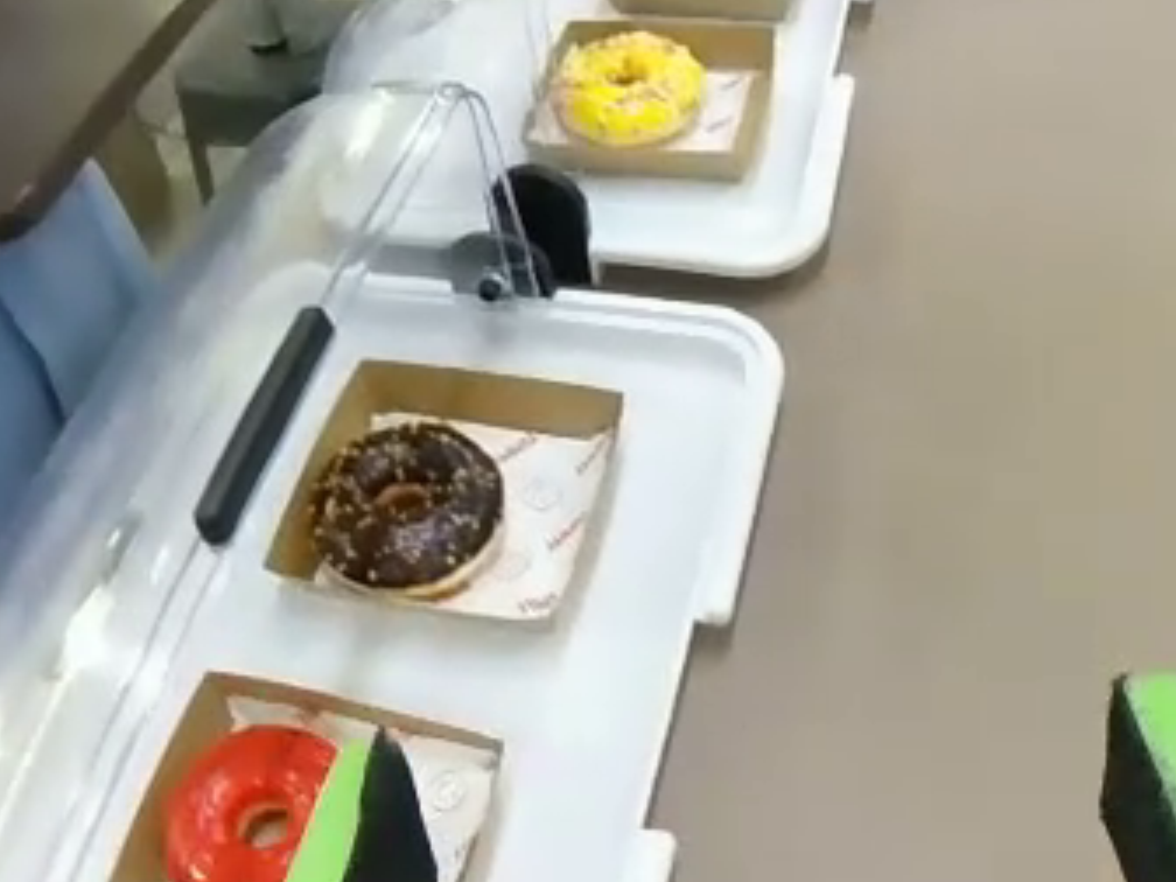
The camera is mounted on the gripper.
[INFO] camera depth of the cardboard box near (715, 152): 76.3cm
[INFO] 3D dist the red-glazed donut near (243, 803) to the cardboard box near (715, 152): 47.1cm
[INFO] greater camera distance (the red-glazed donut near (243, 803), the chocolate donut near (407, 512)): the chocolate donut
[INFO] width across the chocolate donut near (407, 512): 9.1cm
